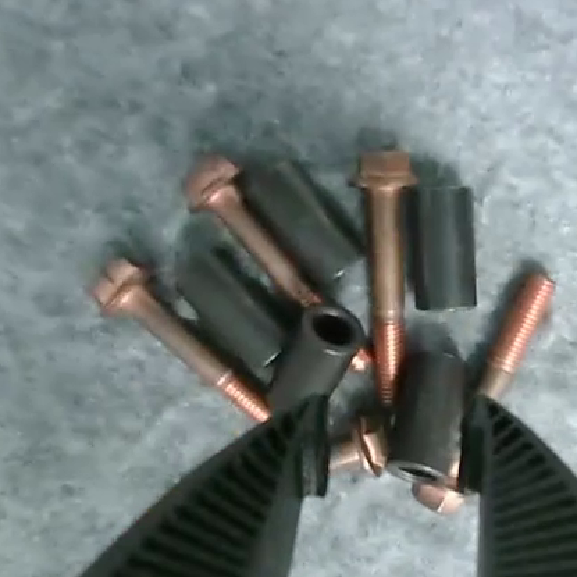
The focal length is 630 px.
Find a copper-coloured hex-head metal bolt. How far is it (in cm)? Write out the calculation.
Location: (384, 171)
Opposite edges: (386, 152), (386, 403)
Apparent size = 403 - 152 = 251 px
Actual size ≈ 7.2 cm
Distance = focal length * actual size / apparent size = 630 * 7.2 / 251 = 18.1 cm
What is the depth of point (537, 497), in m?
0.10
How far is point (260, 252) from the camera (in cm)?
17.6
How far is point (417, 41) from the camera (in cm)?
17.8
